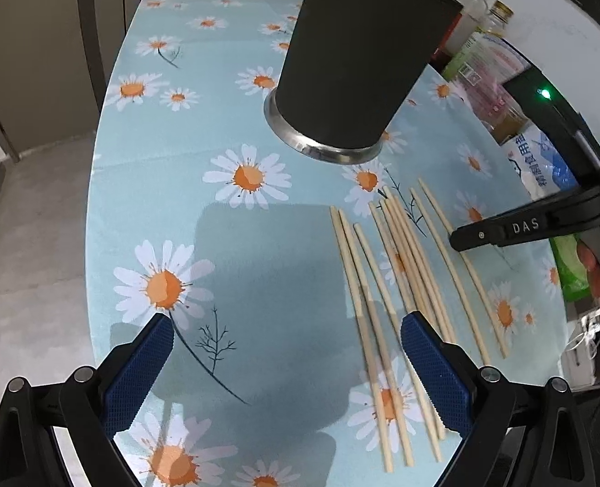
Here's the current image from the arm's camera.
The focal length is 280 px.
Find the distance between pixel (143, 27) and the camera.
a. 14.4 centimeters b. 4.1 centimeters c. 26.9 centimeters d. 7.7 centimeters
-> c
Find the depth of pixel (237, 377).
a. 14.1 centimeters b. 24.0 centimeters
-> a
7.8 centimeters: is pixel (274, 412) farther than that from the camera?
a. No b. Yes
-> b
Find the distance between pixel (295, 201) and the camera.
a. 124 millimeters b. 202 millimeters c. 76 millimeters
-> b
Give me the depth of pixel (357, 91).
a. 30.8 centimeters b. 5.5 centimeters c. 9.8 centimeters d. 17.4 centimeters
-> d
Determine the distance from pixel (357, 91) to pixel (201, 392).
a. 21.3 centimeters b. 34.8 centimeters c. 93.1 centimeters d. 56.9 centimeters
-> a
